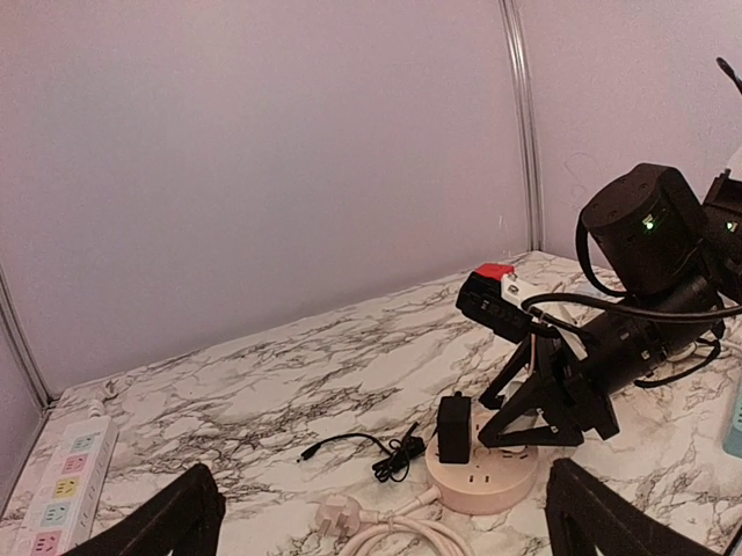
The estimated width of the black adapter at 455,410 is 27 millimetres.
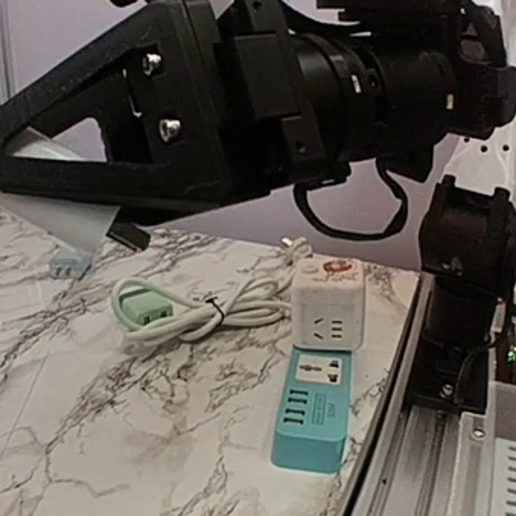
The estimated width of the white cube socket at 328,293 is 56 millimetres.
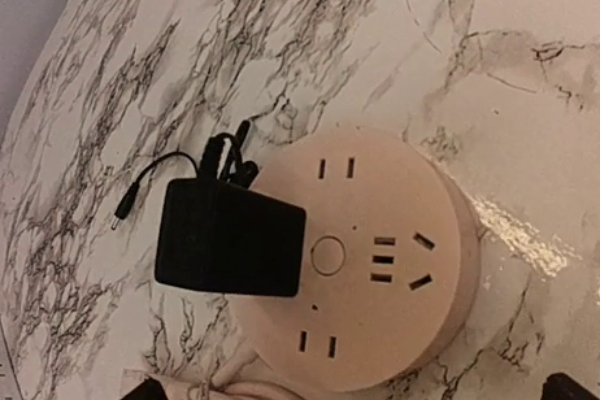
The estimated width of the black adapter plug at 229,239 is 33 millimetres.
